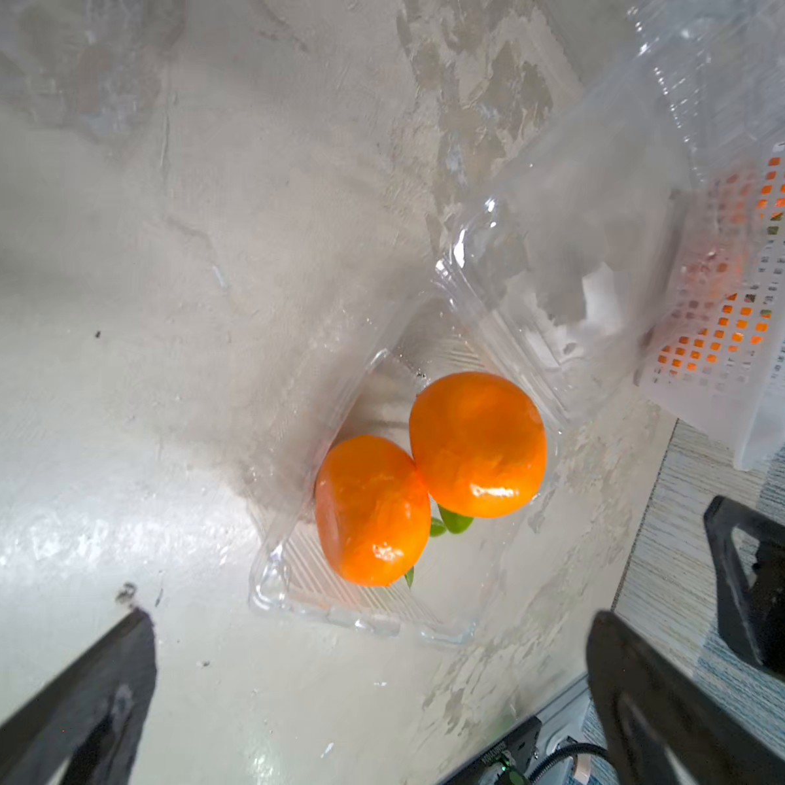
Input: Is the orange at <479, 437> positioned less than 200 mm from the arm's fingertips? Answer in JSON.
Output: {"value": true}
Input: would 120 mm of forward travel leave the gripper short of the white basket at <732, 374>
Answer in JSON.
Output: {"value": true}
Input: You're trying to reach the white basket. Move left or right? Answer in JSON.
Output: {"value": "right"}
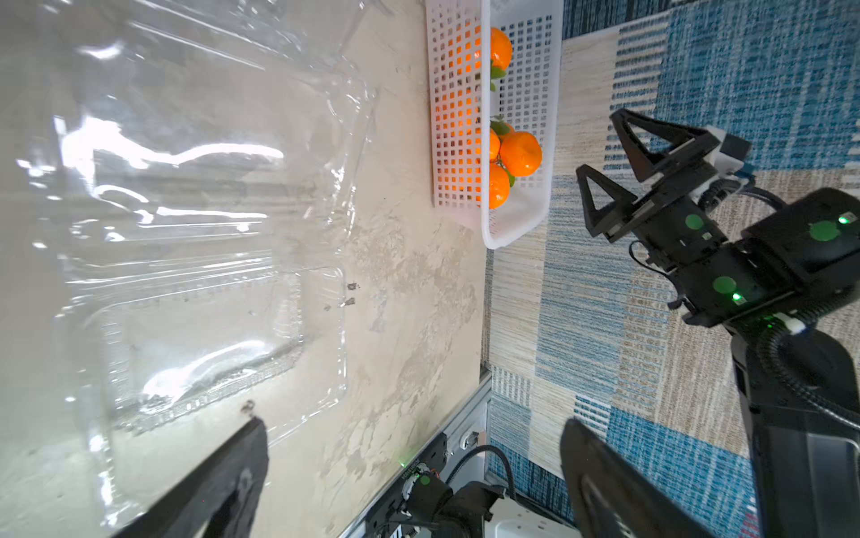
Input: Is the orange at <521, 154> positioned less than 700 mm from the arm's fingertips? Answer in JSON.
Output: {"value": true}
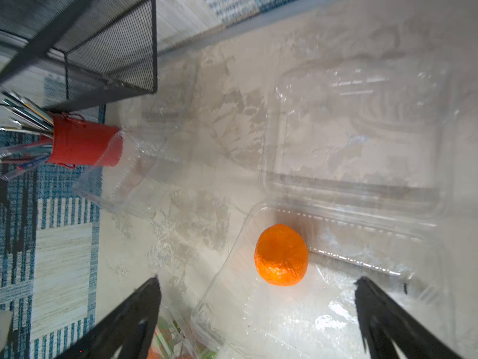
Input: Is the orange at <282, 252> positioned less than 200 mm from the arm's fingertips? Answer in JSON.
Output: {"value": true}
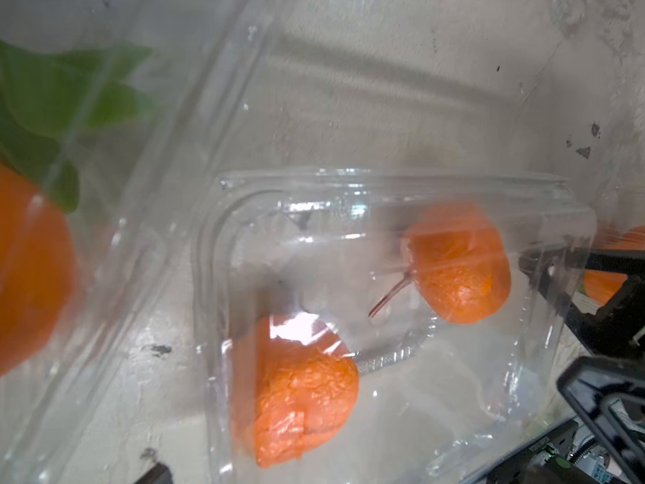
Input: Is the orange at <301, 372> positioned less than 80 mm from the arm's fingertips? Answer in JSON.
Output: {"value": true}
